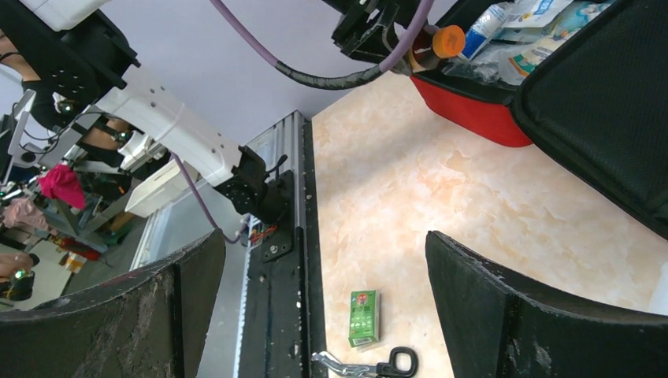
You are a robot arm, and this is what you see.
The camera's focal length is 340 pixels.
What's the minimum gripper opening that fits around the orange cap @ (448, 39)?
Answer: For the orange cap @ (448, 39), the width is 3.1 cm.
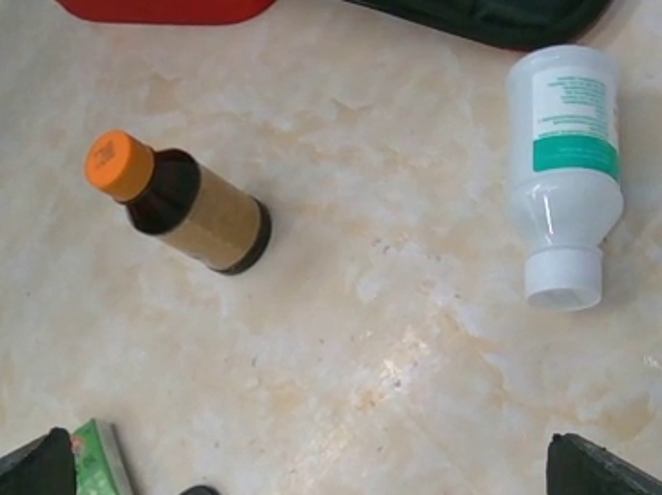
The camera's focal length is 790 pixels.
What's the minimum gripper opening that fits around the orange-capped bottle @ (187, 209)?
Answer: For the orange-capped bottle @ (187, 209), the width is 3.9 cm.
